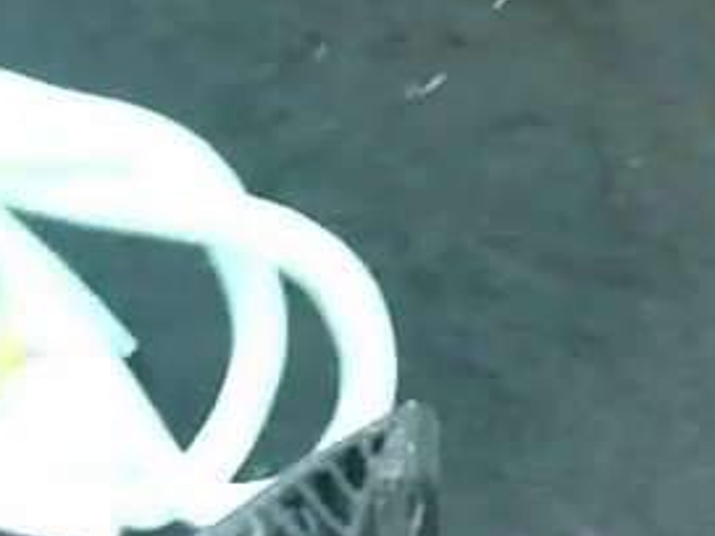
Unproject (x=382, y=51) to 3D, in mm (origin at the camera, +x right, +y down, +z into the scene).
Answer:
(5, -41, 224)

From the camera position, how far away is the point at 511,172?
0.212m

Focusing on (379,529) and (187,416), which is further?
(187,416)

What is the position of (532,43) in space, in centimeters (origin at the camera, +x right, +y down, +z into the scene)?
(3.2, -4.2, 21.8)

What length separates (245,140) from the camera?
0.224 metres

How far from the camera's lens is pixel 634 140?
209 millimetres

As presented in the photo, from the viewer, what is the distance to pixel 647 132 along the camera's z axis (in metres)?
0.209

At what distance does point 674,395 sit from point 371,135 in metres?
0.072

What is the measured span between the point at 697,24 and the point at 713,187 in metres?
0.032

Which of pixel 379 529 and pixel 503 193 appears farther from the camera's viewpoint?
pixel 503 193

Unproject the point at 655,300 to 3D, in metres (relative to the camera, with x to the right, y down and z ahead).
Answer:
(0.051, 0.006, 0.199)

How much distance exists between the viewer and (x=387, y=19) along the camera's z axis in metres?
0.225

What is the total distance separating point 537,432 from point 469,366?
0.016 meters

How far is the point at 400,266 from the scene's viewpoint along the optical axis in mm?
211

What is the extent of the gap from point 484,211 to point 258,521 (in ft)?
0.351

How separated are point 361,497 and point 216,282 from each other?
102mm

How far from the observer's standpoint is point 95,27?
0.780ft

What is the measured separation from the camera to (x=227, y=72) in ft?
0.750

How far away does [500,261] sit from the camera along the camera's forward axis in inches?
8.15
